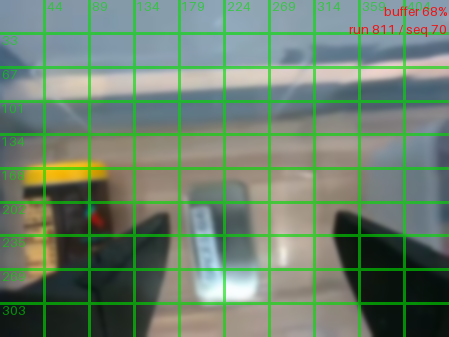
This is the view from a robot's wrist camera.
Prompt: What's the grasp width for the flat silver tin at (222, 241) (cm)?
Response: 4.6

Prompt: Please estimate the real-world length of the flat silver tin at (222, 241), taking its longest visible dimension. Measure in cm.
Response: 9.0

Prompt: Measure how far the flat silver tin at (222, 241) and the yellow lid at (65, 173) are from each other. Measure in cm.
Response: 11.6

